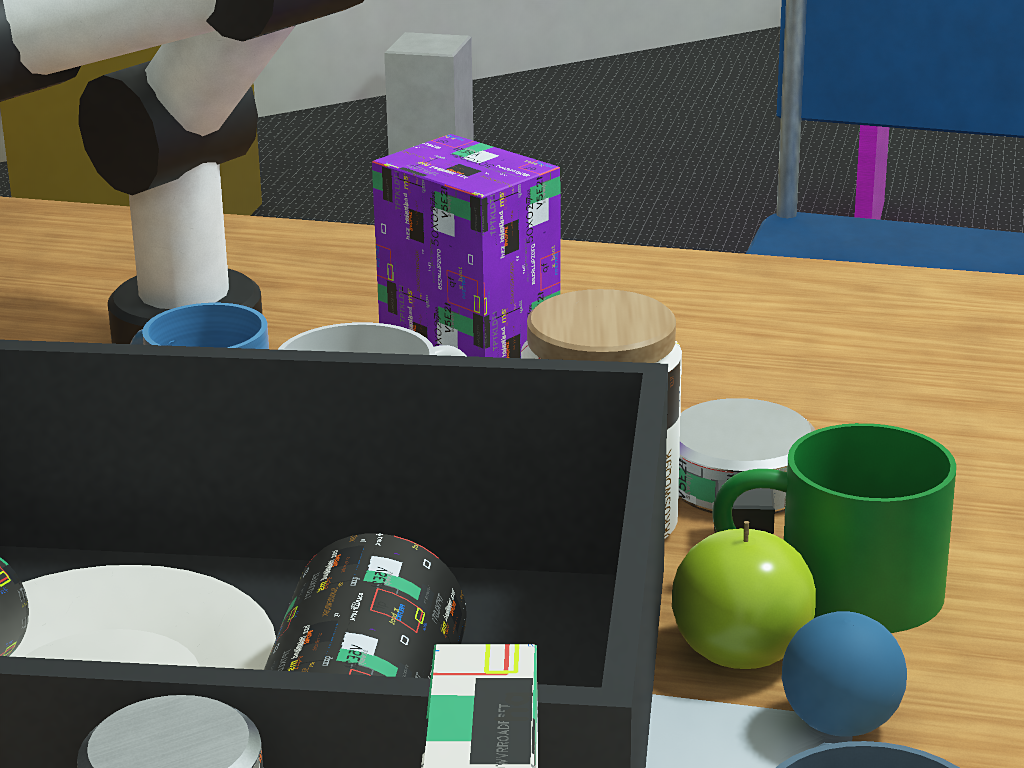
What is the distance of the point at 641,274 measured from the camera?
1451 millimetres

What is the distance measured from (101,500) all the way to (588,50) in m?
4.136

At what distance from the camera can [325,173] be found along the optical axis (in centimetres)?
441.4

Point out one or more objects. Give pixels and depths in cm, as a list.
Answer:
- ball (844,674): 92.2 cm

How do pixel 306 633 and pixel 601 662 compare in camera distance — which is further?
pixel 601 662

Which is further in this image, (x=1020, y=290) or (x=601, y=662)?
(x=1020, y=290)

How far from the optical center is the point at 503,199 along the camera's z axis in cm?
114.3

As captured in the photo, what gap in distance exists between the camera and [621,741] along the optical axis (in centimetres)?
77.6

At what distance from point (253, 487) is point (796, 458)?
28.1 centimetres

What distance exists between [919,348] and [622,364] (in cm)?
36.2

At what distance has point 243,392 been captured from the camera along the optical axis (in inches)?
41.66

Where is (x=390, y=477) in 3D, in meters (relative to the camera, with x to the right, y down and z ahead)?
(-0.063, 0.048, 1.070)

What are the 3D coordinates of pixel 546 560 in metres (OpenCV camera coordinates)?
(0.018, 0.092, 1.081)

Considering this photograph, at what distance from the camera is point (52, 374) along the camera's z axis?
1066 millimetres

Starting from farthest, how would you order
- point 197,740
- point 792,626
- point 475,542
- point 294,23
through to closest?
point 294,23
point 475,542
point 792,626
point 197,740

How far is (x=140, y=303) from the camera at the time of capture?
1329 mm

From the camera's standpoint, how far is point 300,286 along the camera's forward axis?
144.0cm

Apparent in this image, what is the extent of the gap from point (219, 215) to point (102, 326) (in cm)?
13.1
